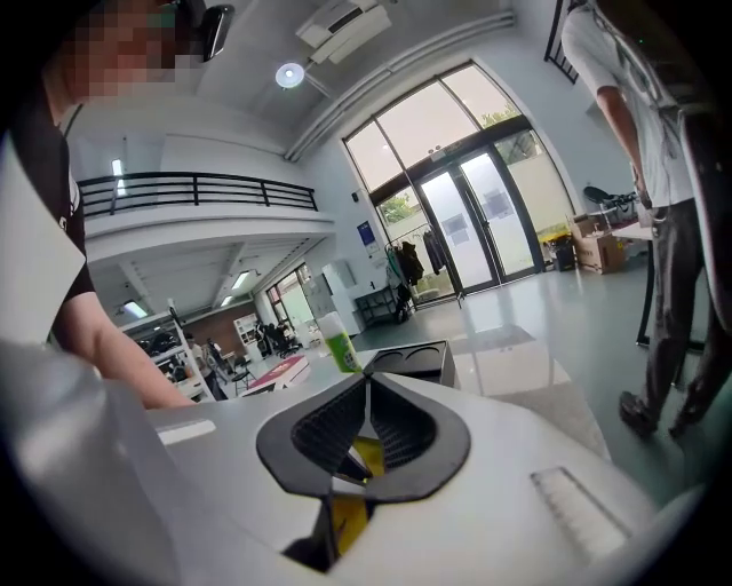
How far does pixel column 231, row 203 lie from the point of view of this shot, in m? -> 2.370 meters
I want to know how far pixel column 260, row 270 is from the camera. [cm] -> 482.8 centimeters
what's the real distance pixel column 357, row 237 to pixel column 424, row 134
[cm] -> 261.3 centimeters
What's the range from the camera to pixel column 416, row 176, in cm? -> 298.8 centimeters
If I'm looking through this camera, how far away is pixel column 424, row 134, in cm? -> 268.9 centimeters
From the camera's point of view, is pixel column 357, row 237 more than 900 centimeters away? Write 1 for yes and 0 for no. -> 0
